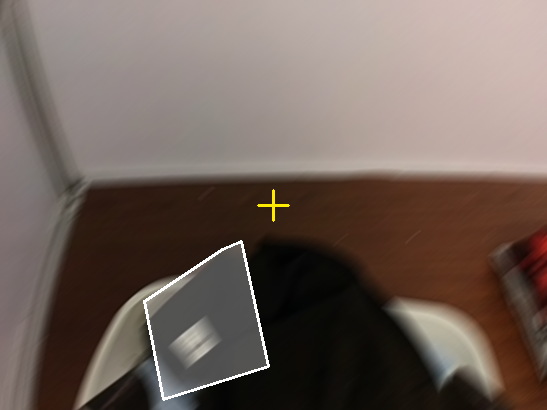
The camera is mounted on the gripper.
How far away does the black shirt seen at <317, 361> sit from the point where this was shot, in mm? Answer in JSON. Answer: {"result_mm": 244}
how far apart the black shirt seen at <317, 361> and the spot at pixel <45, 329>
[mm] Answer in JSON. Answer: {"result_mm": 328}
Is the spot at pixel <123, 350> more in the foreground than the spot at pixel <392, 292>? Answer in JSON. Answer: {"result": true}
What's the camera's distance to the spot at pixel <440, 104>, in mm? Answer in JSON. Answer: {"result_mm": 517}
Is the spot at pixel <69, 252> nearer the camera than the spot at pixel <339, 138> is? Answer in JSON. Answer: {"result": true}
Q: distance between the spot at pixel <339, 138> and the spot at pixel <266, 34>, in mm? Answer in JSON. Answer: {"result_mm": 208}
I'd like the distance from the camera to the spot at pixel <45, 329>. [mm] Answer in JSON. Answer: {"result_mm": 349}
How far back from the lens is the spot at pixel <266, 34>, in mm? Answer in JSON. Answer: {"result_mm": 426}
